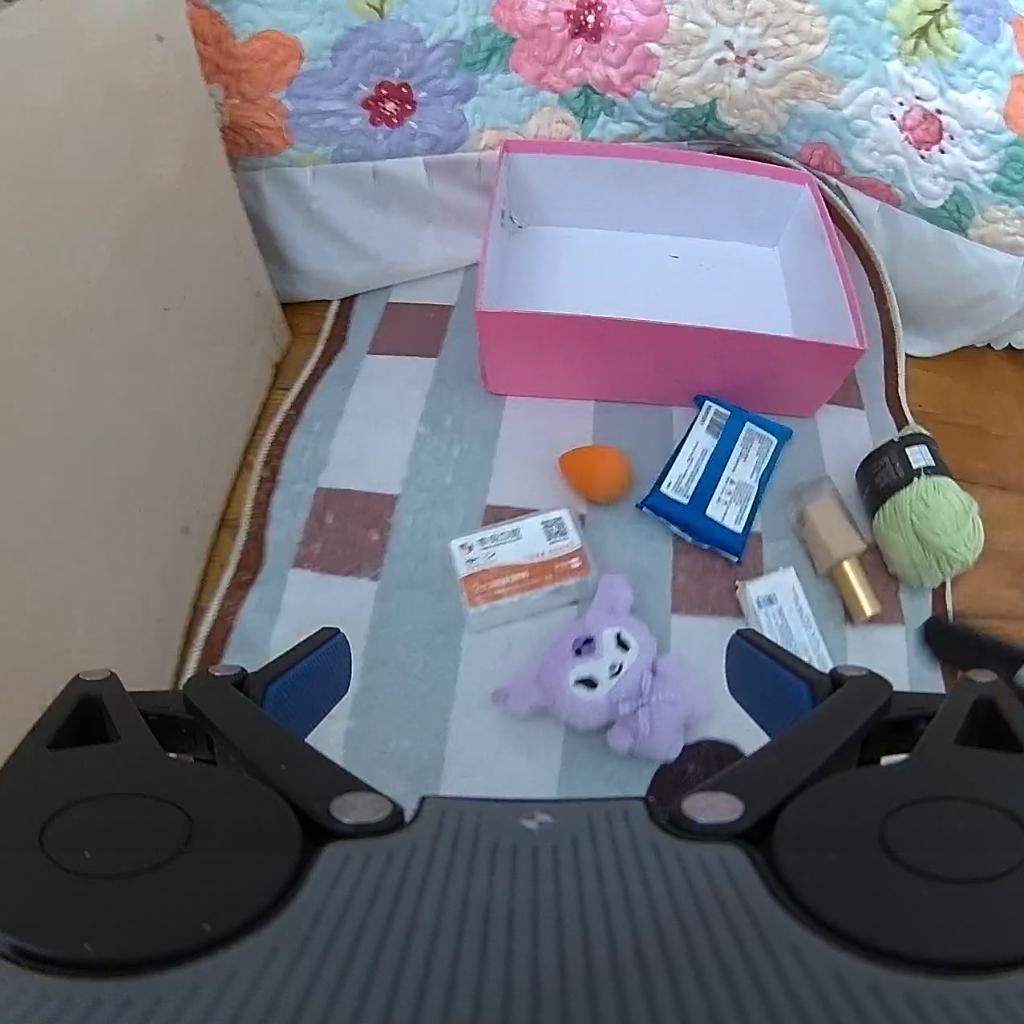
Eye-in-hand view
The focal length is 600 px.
1. If the beige board @ (46, 362) were shoved to the right across the picture, would it head toward the middle or the edge?
the middle
2. Pushed sideways the long way to the frame's border, which border does the blue packet @ (716, 486) hit, right or left?
left
